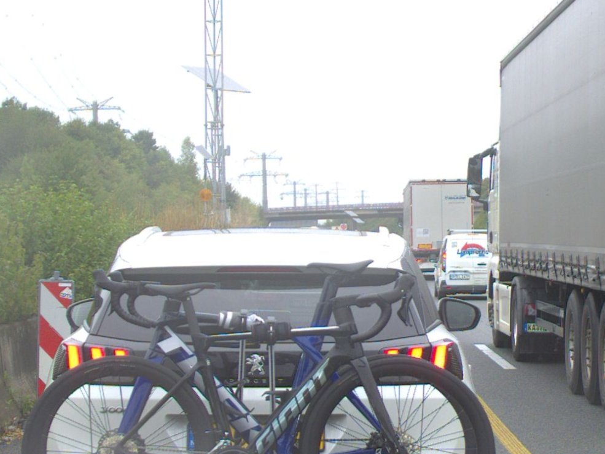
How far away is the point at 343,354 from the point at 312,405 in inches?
9.0

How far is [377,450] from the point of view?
25.8 ft

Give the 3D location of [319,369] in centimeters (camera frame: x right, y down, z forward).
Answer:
(6, 50, 745)

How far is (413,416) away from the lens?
7.89 m

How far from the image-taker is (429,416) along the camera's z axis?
7.90m

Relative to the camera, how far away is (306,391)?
767 cm

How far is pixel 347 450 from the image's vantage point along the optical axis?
7870 mm

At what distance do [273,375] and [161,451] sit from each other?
50 cm

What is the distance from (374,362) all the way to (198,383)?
65cm

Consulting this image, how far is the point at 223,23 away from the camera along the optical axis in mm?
64005

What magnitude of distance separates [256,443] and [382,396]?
498mm

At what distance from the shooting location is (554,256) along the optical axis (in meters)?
23.9

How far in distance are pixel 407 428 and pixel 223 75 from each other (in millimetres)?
56460

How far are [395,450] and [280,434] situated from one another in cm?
62

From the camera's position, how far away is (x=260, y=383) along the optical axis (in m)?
7.71

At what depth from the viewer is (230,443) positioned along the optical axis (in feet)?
24.9

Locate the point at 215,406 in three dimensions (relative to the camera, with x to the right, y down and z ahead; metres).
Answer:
(-0.31, 0.63, 7.46)

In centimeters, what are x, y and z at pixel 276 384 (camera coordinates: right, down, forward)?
(-10, 57, 766)
